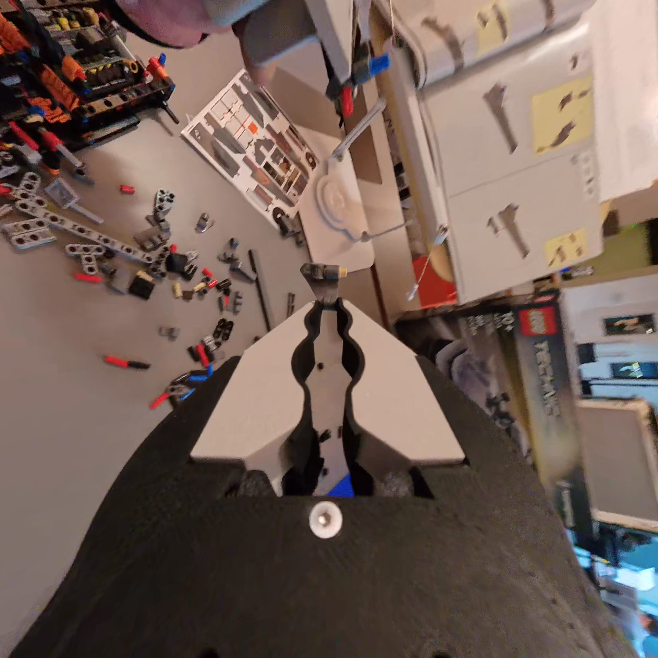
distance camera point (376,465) 7.1cm
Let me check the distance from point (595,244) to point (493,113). 21.1cm
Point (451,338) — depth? 49.1cm
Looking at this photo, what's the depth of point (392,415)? 7.4cm
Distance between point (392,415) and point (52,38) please 31.0cm
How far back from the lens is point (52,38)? 18.1cm
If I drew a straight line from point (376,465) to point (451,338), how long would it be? 46.9cm
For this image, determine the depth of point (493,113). 30.0cm
